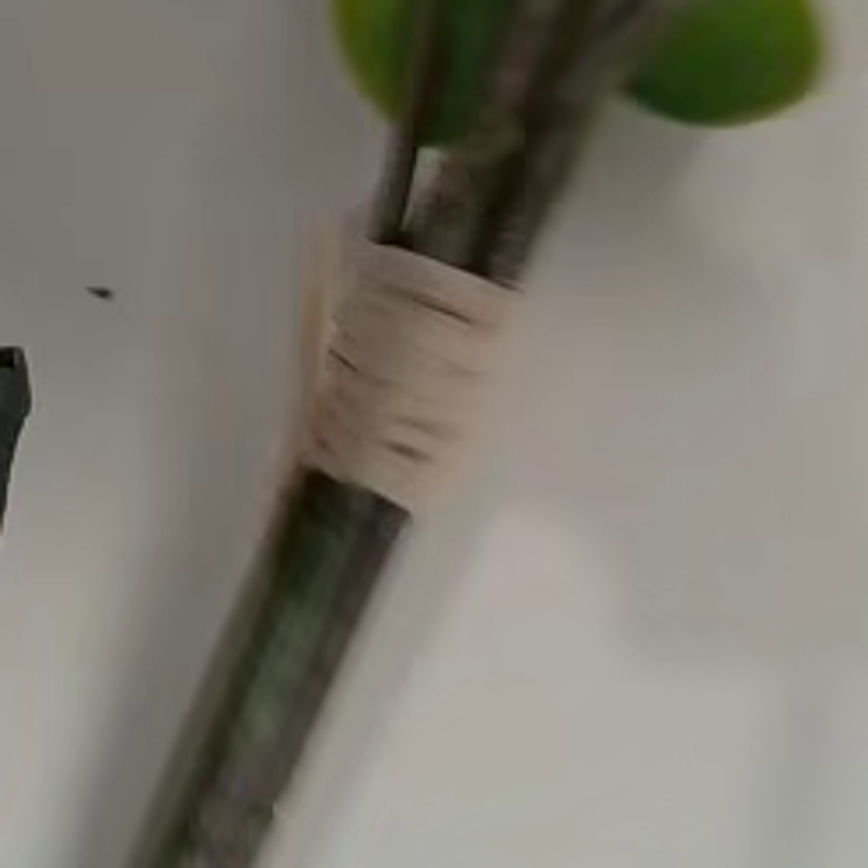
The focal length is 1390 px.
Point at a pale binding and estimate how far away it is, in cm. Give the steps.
Pixel: (404, 372)
Edges: (355, 485), (430, 259)
Size in the image = √((430 − 355)² + (485 − 259)²) = 238 px
Actual size ≈ 2.3 cm
Distance from the camera = focal length × actual size / size in the image = 1390 × 2.3 / 238 = 13.4 cm
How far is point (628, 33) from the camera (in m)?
0.132
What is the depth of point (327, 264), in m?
0.159
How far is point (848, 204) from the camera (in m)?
0.160
